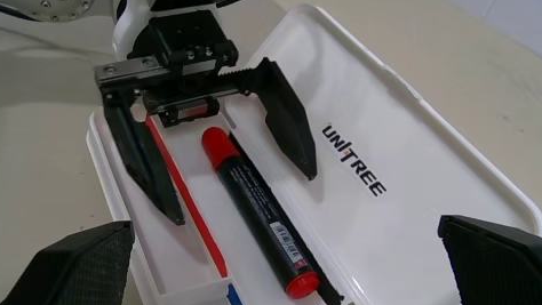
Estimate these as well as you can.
1. How much jaw opening does the red marker require?
18 mm
2. What depth would a depth sensor at the camera report for the red marker?
219 mm
